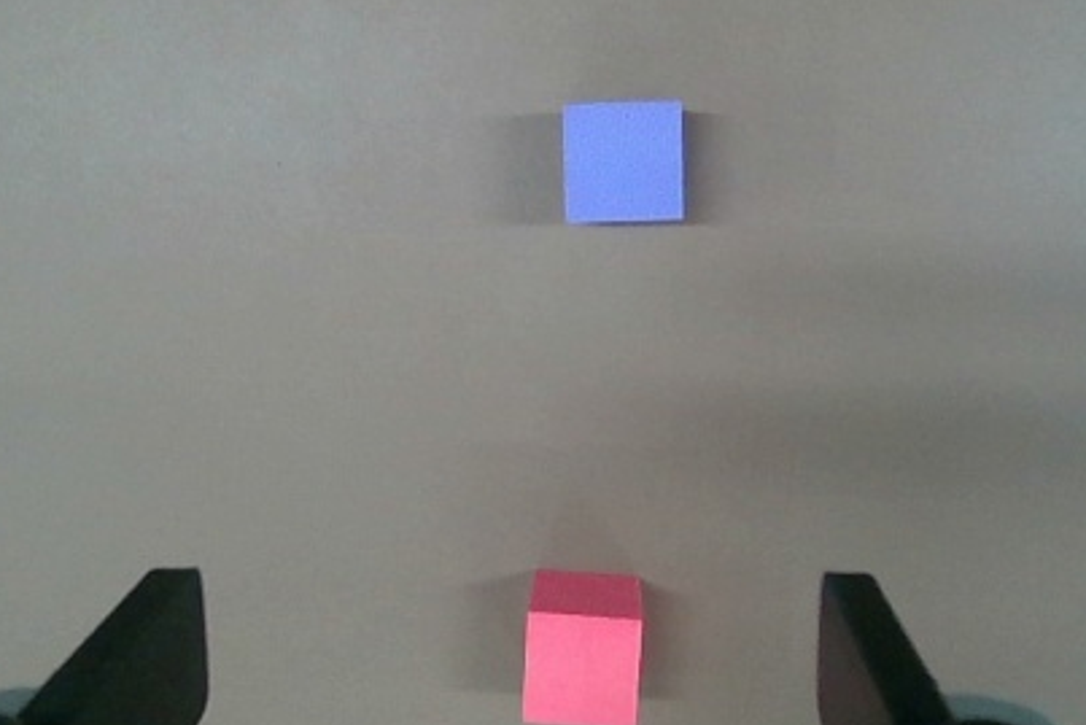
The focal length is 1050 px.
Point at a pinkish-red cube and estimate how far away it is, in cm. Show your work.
Location: (586, 650)
Edge pixels: (523, 647), (641, 653)
Size in the image = √((641 − 523)² + (653 − 647)²) = 118 px
Physical size ≈ 6.2 cm
Depth = focal length × physical size ÷ size in the image = 1050 × 6.2 ÷ 118 = 55.2 cm
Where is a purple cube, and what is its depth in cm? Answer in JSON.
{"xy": [623, 160], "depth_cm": 53.4}
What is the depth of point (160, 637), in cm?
13.6
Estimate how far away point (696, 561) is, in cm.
60.4
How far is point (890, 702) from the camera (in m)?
0.12
